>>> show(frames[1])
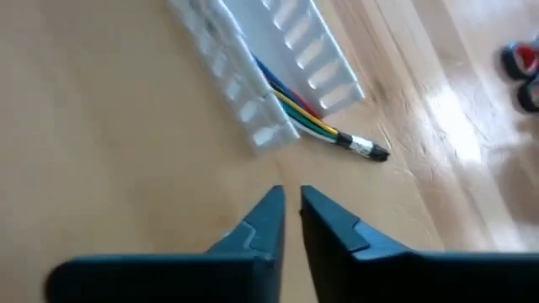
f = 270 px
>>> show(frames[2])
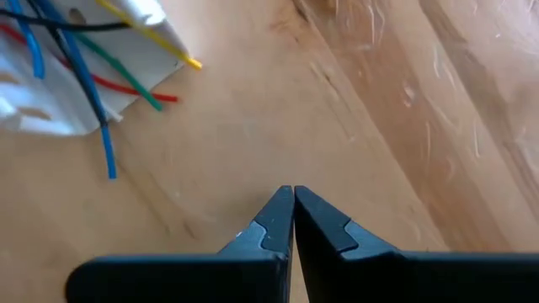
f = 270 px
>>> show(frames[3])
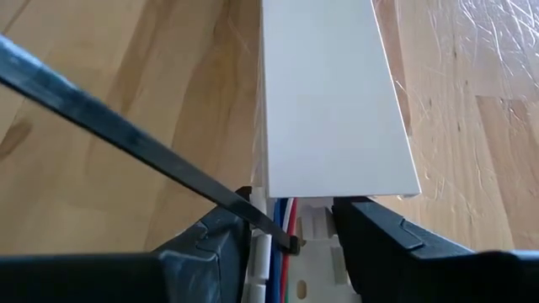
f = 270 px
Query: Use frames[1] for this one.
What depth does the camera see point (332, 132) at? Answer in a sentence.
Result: It's roughly 17.4 centimeters from the lens.
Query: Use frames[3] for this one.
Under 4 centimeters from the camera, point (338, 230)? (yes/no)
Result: No
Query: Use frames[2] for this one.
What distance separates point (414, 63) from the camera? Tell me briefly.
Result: Approximately 11.6 centimeters.
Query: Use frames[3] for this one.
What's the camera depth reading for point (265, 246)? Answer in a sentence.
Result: Point (265, 246) sits about 9.0 centimeters away.
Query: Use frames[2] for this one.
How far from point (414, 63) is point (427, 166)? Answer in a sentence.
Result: The distance is about 4.6 centimeters.
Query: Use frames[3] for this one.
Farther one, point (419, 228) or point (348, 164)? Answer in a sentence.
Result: I think point (348, 164).
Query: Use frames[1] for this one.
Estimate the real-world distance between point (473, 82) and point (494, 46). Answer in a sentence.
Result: The distance is about 6.4 centimeters.
